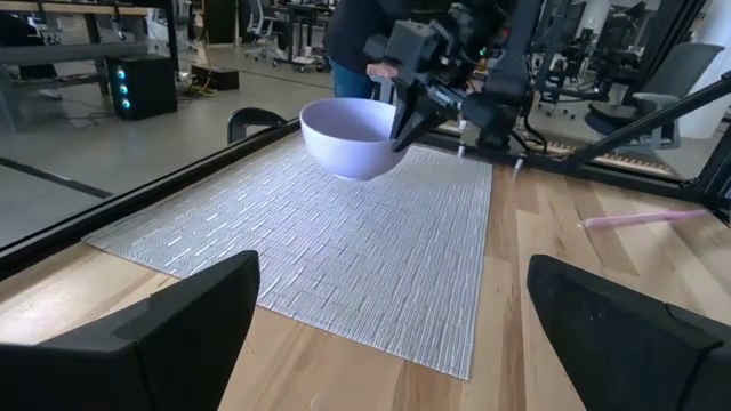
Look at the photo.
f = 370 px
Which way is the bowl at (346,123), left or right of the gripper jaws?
left

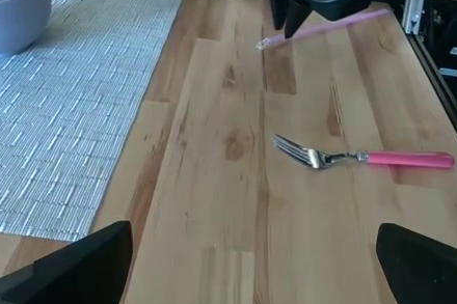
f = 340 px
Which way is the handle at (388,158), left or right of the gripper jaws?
right

